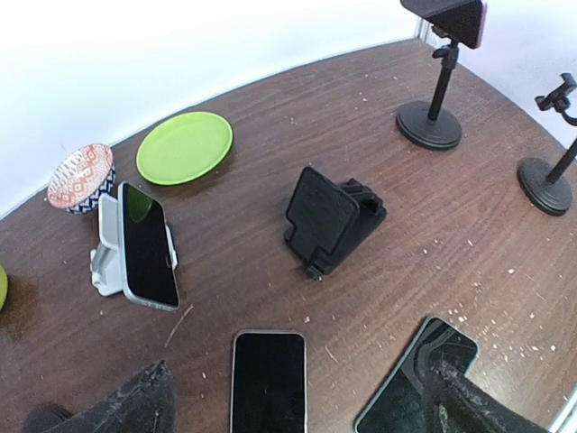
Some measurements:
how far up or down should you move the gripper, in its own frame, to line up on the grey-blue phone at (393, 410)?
176 mm down

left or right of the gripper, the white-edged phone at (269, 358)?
left

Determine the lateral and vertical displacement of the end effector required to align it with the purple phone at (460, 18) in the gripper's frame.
181 mm right, 196 mm up

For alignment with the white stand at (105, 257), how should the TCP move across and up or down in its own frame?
219 mm left, 68 mm down

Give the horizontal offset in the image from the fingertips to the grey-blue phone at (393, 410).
92 mm right

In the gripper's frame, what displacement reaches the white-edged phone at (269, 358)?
29 mm left, 145 mm down, 135 mm forward

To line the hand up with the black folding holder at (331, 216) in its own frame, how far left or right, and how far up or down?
29 mm right, 21 mm down

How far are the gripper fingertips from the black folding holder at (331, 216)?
199 mm

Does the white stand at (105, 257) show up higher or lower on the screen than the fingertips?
higher

